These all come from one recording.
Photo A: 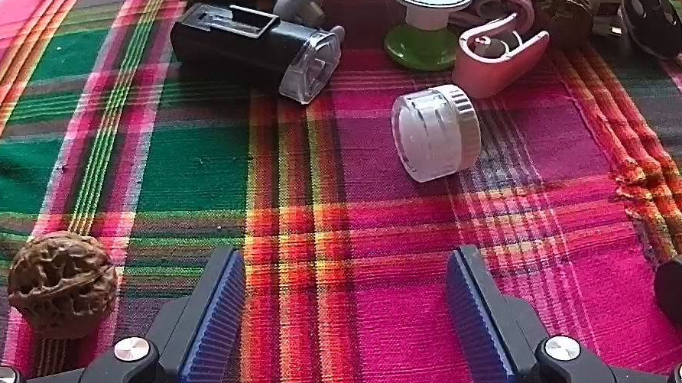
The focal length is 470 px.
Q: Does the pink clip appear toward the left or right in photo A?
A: right
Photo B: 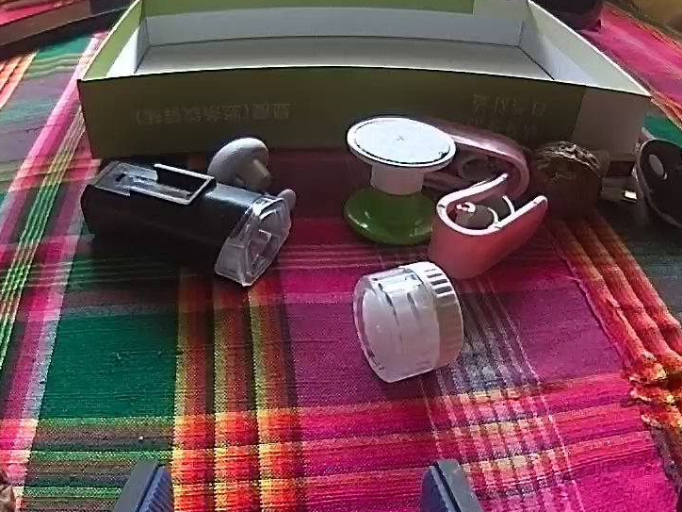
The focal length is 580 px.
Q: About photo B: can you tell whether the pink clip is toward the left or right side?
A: right
